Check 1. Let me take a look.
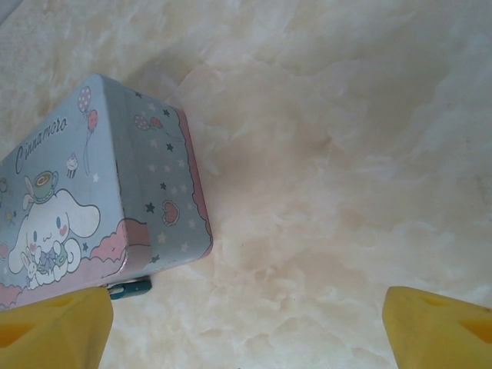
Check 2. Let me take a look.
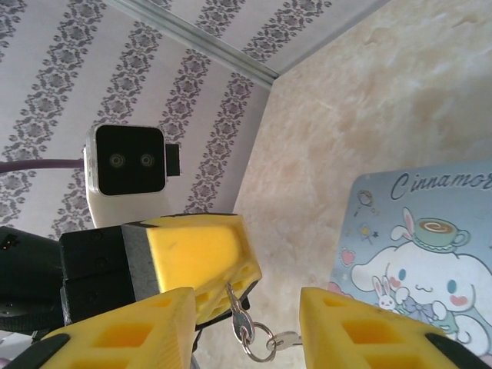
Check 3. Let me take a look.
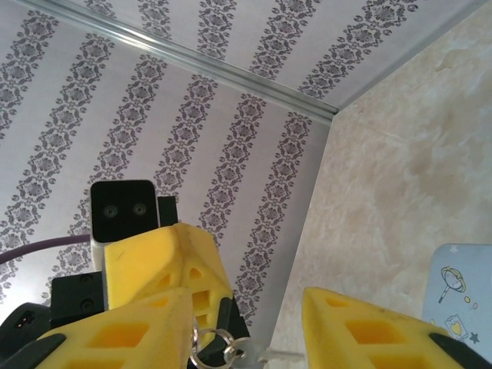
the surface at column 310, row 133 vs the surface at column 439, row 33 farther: the surface at column 310, row 133
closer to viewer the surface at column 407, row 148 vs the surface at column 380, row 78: the surface at column 407, row 148
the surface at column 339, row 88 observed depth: 71.4 centimetres
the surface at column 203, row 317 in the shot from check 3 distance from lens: 13.4 centimetres
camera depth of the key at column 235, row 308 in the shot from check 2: 12.5 centimetres
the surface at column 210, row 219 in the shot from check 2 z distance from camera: 14.6 centimetres
